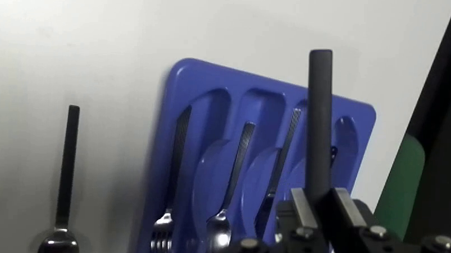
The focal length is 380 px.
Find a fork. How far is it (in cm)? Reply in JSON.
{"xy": [320, 119], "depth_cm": 16.2}
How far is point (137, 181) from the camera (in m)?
0.42
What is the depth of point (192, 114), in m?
0.42
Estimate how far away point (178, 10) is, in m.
0.38
